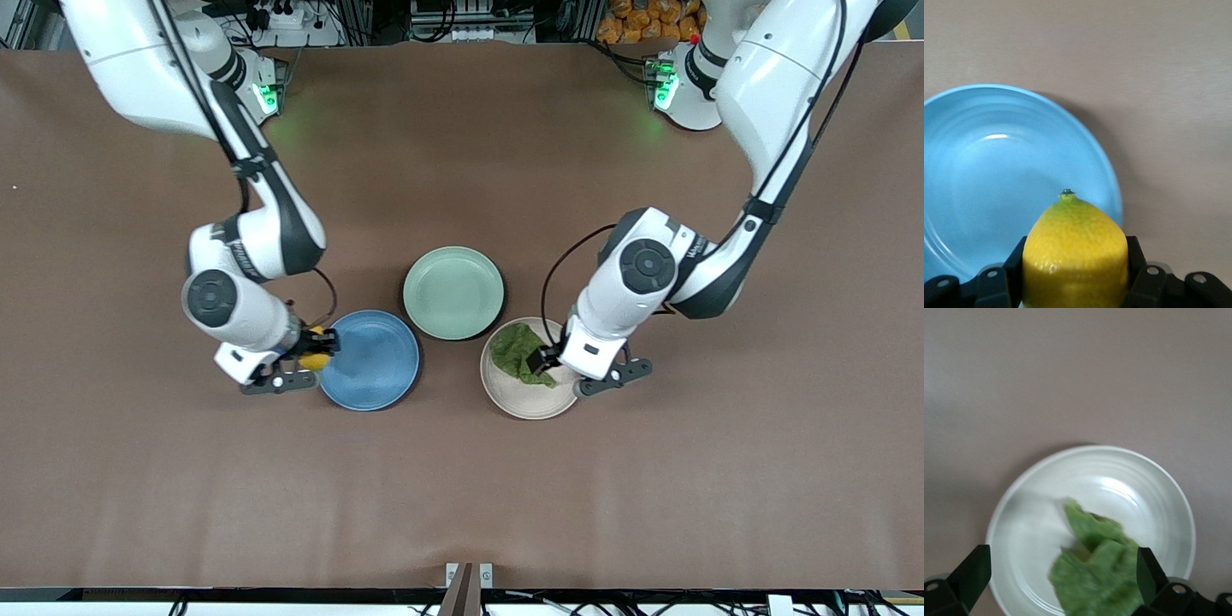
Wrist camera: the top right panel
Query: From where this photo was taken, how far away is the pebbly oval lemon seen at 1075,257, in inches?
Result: It's roughly 4.4 in from the lens.
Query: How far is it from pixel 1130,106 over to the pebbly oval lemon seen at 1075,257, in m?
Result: About 0.127 m apart.
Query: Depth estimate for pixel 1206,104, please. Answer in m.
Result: I'd say 0.185 m.
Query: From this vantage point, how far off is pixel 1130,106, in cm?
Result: It's roughly 19.5 cm from the lens.
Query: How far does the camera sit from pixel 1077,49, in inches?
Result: 7.6 in from the camera.
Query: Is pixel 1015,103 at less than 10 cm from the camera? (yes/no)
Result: No
